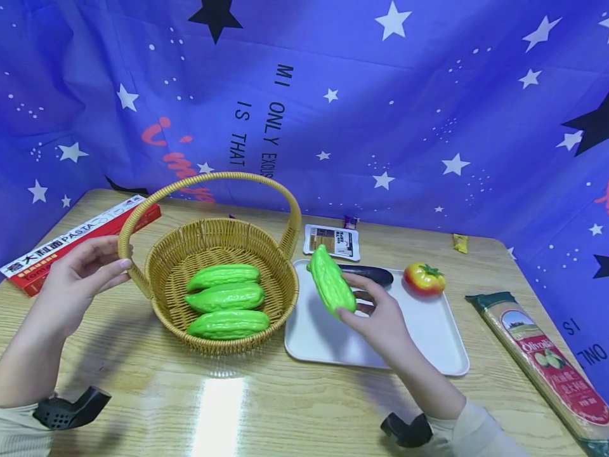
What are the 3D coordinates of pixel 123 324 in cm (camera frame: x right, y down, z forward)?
(-29.2, 17.2, 48.9)

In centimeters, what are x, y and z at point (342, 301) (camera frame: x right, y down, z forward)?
(5.2, 11.2, 43.5)

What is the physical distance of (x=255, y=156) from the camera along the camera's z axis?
0.566m

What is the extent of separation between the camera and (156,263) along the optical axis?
1.701ft

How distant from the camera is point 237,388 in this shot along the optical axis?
222.7 centimetres

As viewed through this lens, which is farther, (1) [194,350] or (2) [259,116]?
(2) [259,116]

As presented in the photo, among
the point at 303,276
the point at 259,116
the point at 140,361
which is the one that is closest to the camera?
the point at 140,361

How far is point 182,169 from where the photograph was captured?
1.969 ft

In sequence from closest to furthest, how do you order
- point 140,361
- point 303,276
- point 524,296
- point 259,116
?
1. point 140,361
2. point 259,116
3. point 303,276
4. point 524,296

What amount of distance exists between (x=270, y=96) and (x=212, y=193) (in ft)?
0.941

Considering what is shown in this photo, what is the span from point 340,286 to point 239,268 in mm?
189

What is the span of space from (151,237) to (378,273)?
459 mm

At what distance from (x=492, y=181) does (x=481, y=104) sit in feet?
0.653

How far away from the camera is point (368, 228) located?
0.751 meters

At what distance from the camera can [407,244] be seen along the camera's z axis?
0.729m

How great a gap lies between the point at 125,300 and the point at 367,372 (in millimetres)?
421

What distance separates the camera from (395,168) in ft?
2.076

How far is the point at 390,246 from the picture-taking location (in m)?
0.715

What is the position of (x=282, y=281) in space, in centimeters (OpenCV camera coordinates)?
(-3.9, 10.6, 56.4)

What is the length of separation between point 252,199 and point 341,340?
0.382 m

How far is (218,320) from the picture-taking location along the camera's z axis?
1.507 ft

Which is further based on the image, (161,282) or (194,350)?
(161,282)

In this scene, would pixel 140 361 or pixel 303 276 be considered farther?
pixel 303 276
